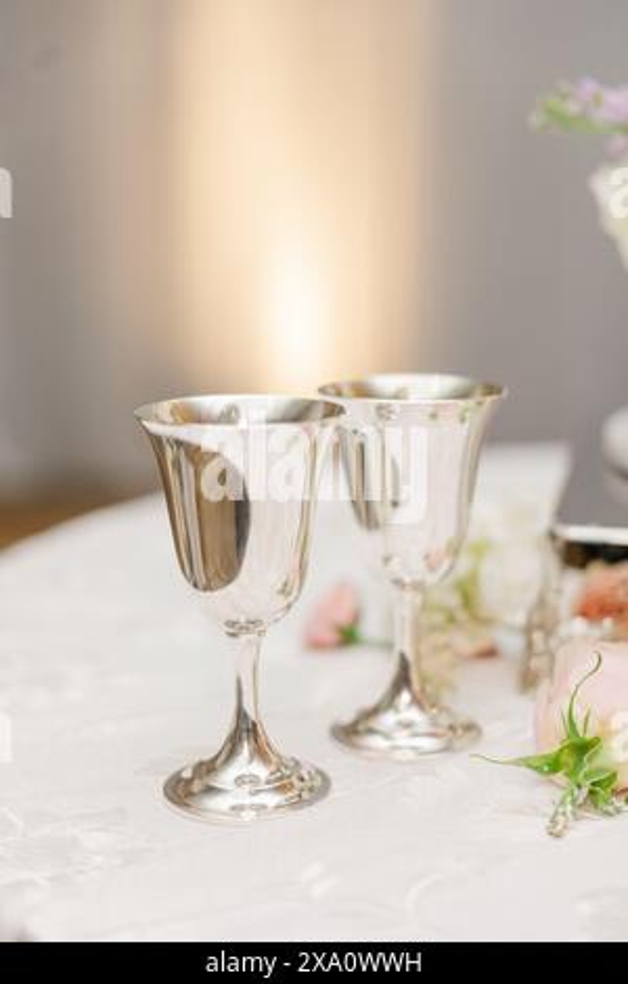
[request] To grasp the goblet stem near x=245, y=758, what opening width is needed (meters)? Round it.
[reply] 0.06
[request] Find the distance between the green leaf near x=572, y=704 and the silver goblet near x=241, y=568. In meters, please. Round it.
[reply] 0.14
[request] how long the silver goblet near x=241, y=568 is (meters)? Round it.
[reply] 0.16
